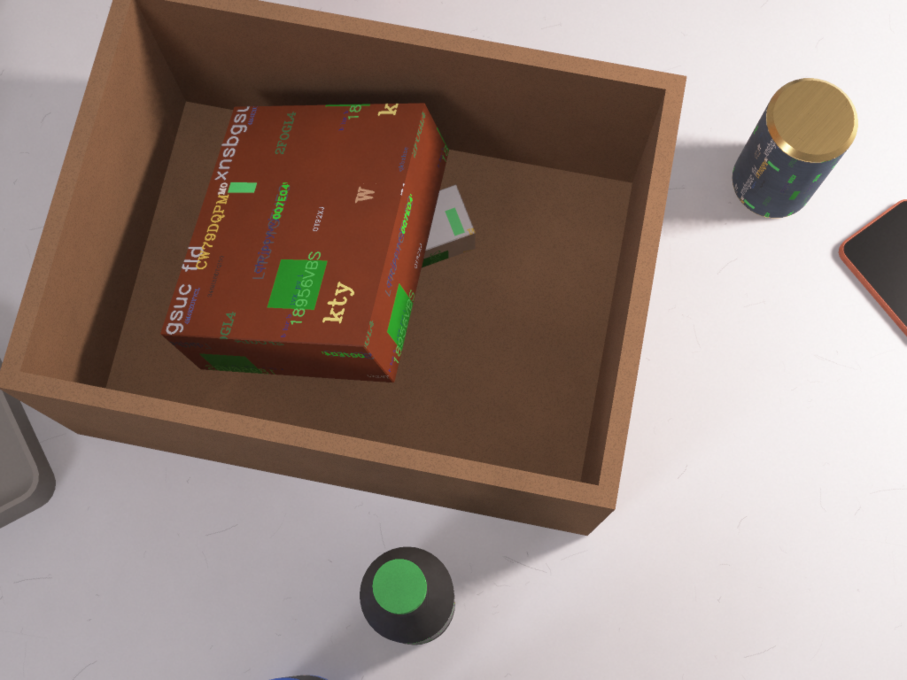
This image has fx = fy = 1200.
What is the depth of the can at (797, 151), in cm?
89.7
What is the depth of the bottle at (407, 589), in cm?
73.5
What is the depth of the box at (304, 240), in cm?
89.2
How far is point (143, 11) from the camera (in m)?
0.860
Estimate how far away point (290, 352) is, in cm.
82.9
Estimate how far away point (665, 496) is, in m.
0.916
